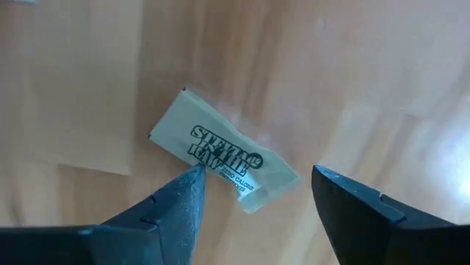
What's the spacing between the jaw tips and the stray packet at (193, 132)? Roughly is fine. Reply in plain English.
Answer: Distance from the claw tips to the stray packet at (193, 132) is estimated at 4 cm.
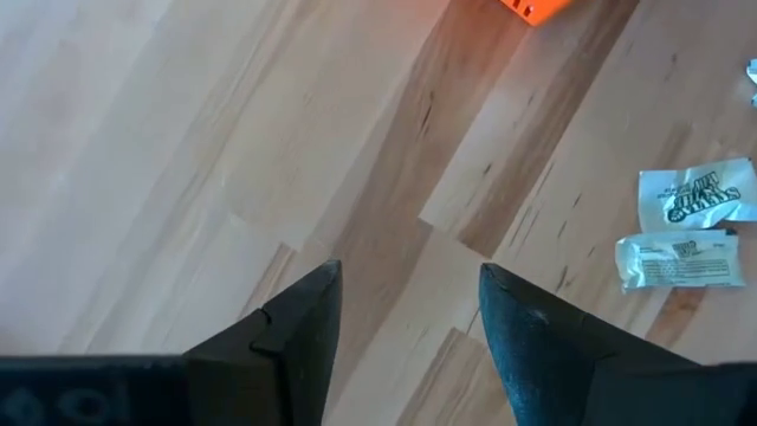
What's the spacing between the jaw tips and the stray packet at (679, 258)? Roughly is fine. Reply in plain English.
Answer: Distance from the claw tips to the stray packet at (679, 258) is estimated at 16 cm.
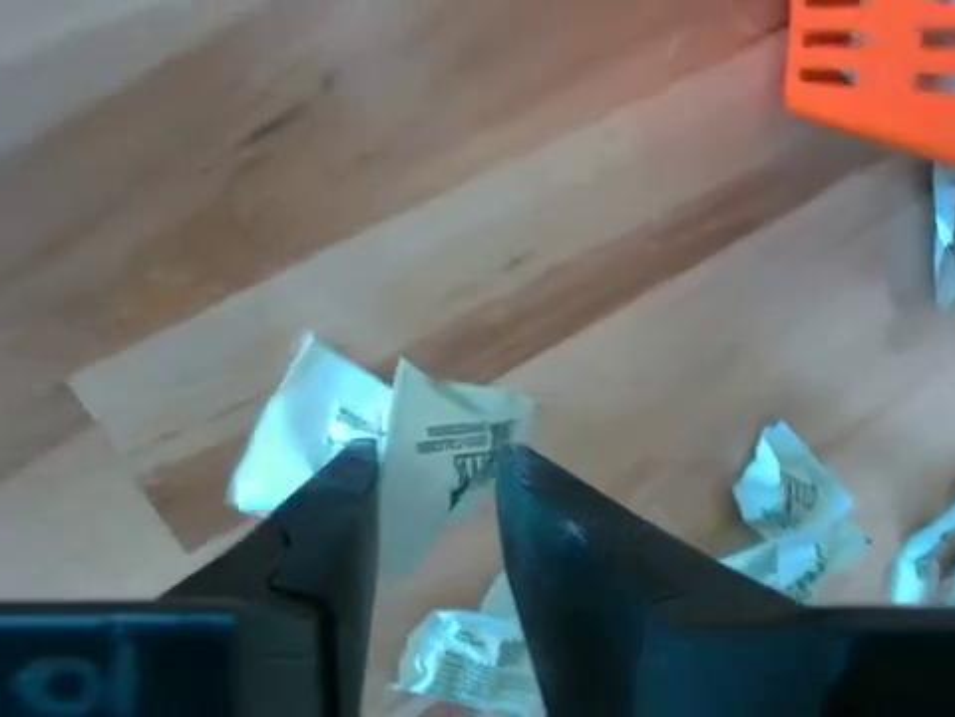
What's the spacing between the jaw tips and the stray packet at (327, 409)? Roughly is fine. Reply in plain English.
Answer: Distance from the claw tips to the stray packet at (327, 409) is estimated at 3 cm.
